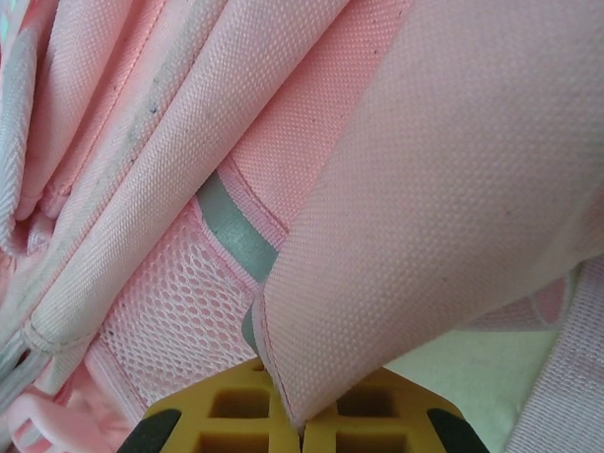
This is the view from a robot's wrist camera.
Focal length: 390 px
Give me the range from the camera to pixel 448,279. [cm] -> ~6.2 cm
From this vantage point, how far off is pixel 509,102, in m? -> ~0.055 m
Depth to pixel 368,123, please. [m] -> ~0.067 m
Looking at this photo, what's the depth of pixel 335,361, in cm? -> ~6.6 cm
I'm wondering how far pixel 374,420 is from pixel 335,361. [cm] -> ~1.1 cm
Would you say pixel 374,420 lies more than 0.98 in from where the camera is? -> yes
